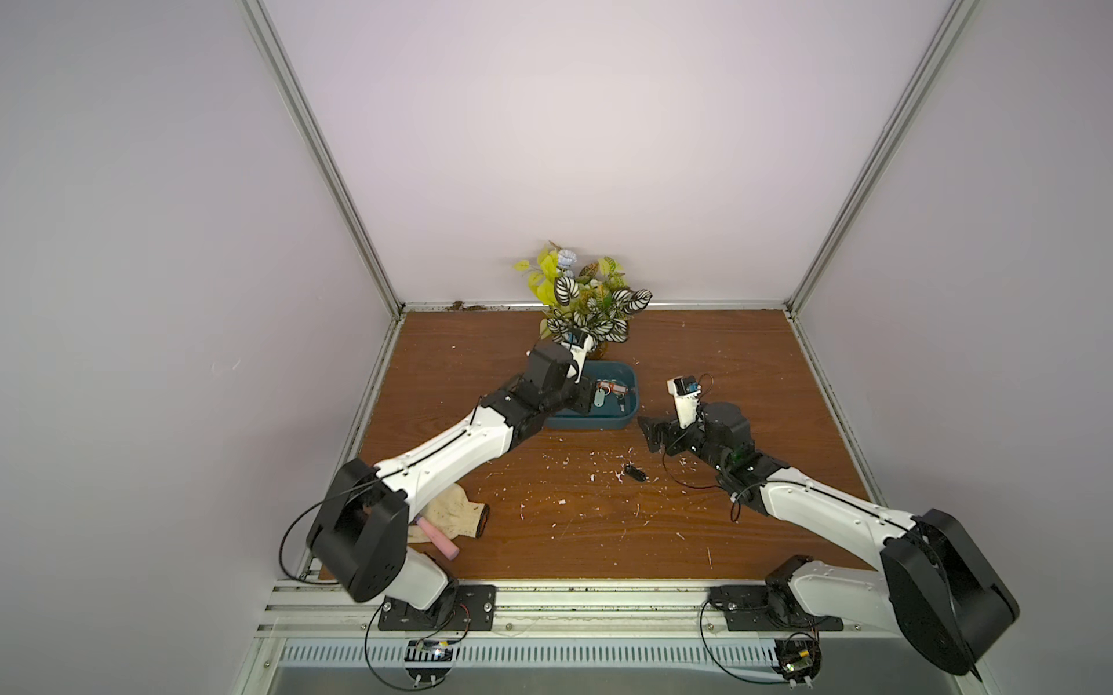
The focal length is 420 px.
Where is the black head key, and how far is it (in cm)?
(632, 471), 90.9 cm
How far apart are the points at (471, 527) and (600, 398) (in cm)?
40.4
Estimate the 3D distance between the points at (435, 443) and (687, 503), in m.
0.581
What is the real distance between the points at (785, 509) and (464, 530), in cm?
58.4
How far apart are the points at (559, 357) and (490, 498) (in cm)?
41.9
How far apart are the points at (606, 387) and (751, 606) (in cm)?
52.2
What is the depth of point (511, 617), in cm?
74.7
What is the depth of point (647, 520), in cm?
85.1
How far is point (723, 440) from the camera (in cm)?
66.7
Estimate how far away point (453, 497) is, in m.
0.879
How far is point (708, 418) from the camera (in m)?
0.668
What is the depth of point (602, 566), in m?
0.799
